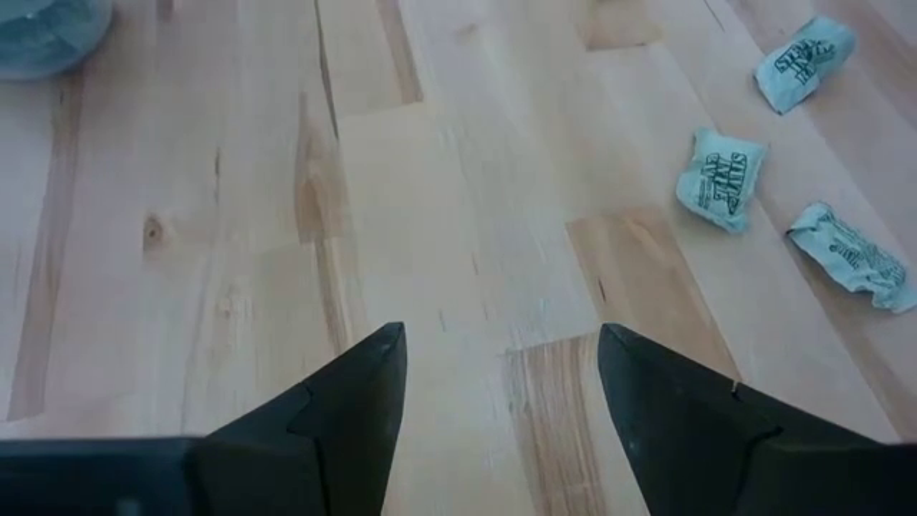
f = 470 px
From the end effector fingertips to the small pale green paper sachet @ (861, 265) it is 0.162 metres.
